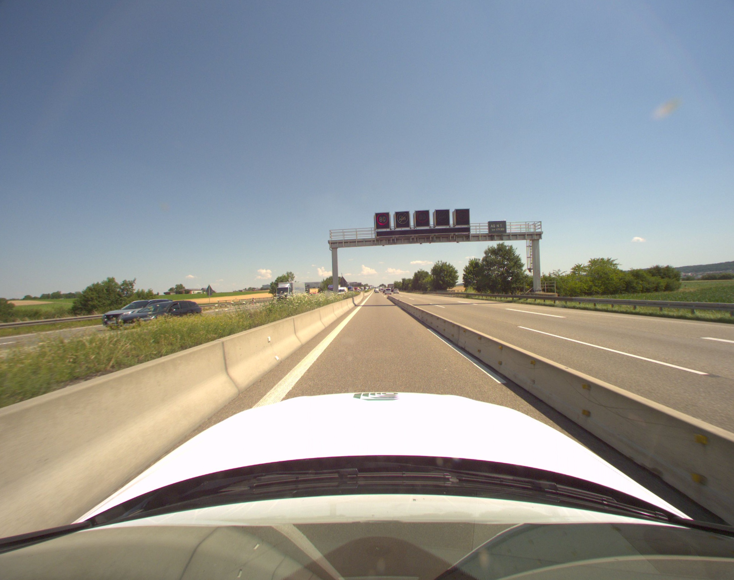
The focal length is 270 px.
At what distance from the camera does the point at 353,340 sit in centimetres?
847

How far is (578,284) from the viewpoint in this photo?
57605 mm

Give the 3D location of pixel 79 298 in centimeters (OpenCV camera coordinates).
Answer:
(-4616, 160, 4337)

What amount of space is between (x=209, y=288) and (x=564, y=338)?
137 feet

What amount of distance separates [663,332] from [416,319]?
28.8 ft

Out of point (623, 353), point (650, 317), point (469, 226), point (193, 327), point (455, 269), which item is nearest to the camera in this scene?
point (193, 327)

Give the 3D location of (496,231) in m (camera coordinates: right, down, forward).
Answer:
(11.97, -5.43, 26.44)

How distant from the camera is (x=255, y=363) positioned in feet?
16.2

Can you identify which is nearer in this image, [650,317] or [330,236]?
[650,317]

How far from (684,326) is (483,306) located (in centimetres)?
1243

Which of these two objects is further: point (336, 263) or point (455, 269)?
point (455, 269)

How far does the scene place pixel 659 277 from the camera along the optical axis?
6479 centimetres

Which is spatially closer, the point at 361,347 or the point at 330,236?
the point at 361,347

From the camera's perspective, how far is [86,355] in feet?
11.3

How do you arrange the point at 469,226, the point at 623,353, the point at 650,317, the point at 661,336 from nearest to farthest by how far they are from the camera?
1. the point at 623,353
2. the point at 661,336
3. the point at 650,317
4. the point at 469,226

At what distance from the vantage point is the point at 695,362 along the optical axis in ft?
17.5

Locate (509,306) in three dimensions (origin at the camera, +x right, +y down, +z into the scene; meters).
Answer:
(11.27, 1.43, 22.63)

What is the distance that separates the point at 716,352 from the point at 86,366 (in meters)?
11.6

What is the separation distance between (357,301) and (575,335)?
24.4m

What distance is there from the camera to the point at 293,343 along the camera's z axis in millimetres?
7024

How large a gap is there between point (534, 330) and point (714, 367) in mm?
4793

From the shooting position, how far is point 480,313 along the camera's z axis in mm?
16716

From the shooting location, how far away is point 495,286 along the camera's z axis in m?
57.0
